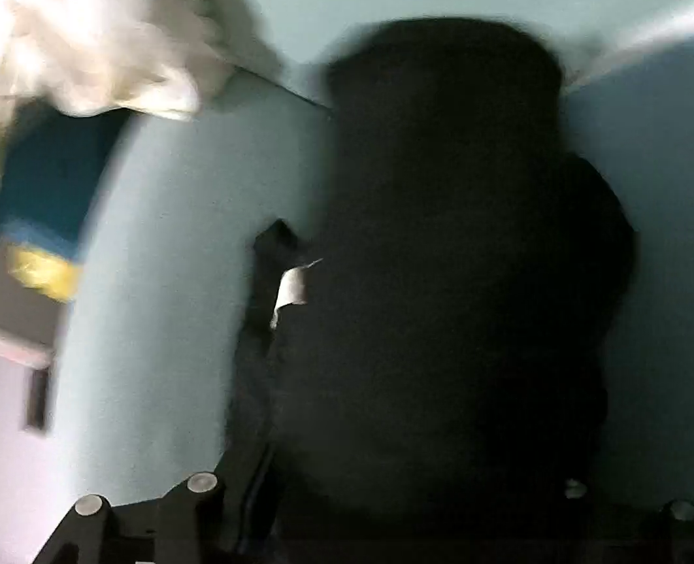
(1) Work out how far the spot at (180, 453) is from the camera's viewpoint.
Solution: Approx. 27.6 cm
(2) Work out how far the spot at (608, 43) is from the camera's viewpoint.
Solution: Approx. 20.0 cm
(3) Work out how far the spot at (83, 434) is from the camera's viewpoint.
Solution: Approx. 25.0 cm
(4) Work out how far the spot at (178, 451) is from the camera's viewpoint.
Solution: Approx. 27.6 cm
(5) Work out how far the spot at (651, 335) is from the camera's viewpoint.
Solution: Approx. 15.6 cm
(6) Work out how far the spot at (635, 344) is from the camera's viewpoint.
Solution: Approx. 16.5 cm
(7) I want to know how far the spot at (621, 342) is from the camera.
Solution: Approx. 17.4 cm
